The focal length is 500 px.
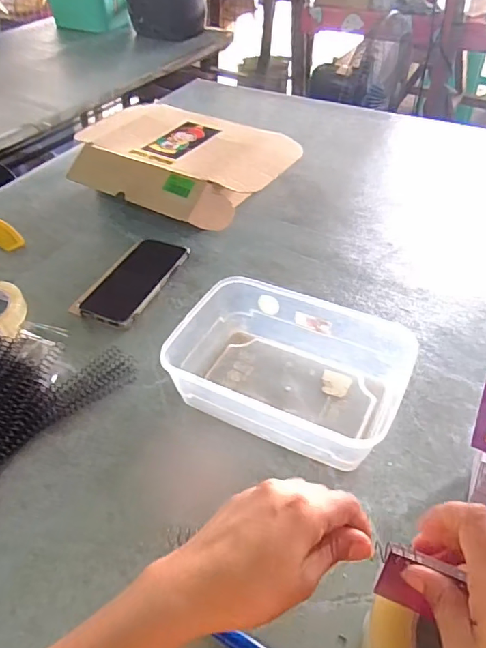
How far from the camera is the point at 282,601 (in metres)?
0.250

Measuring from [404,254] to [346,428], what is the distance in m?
0.339

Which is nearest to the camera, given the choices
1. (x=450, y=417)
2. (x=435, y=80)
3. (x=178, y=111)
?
(x=450, y=417)

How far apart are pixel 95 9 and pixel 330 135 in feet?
6.519

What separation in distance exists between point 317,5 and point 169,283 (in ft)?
6.061

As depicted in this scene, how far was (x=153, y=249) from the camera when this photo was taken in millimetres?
738

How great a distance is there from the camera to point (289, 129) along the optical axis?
1.063 metres

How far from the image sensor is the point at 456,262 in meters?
0.713

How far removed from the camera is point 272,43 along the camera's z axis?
7.907 feet

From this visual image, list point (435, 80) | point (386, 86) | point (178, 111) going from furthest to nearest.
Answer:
point (435, 80) > point (386, 86) > point (178, 111)

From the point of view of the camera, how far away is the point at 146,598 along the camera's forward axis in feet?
0.809

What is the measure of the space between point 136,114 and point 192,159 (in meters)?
0.245

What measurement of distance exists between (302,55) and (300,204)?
1612 millimetres

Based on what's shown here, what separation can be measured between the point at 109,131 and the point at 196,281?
40.8 centimetres

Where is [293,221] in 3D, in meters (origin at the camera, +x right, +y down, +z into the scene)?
(0.082, -0.165, 0.806)

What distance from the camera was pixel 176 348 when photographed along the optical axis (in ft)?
1.732

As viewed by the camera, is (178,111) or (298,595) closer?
(298,595)

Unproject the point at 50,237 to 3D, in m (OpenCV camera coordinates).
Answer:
(-0.308, -0.138, 0.800)

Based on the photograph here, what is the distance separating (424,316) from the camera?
635 mm

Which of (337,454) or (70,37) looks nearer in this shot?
(337,454)

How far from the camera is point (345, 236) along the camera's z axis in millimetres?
775

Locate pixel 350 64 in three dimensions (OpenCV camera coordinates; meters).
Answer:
(0.332, -0.801, 1.544)

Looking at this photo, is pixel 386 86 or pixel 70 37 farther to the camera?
pixel 70 37
